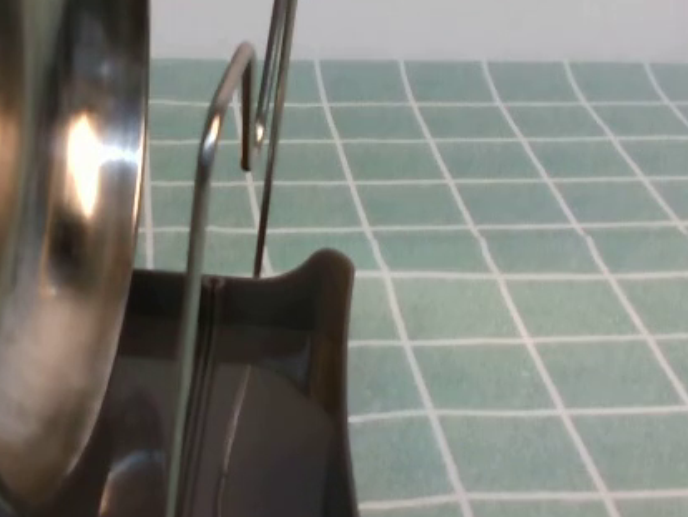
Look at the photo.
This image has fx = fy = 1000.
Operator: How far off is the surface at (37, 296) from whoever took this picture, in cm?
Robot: Roughly 31.6 cm.
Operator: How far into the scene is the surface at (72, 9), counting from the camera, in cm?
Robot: That's 31.8 cm.
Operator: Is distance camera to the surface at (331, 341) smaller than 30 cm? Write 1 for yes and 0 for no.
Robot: 0
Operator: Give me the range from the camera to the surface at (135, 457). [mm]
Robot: Depth: 352 mm.
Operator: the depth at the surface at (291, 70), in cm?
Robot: The camera is 59.9 cm from the surface at (291, 70).
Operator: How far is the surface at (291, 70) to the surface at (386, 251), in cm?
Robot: They're about 17.2 cm apart.
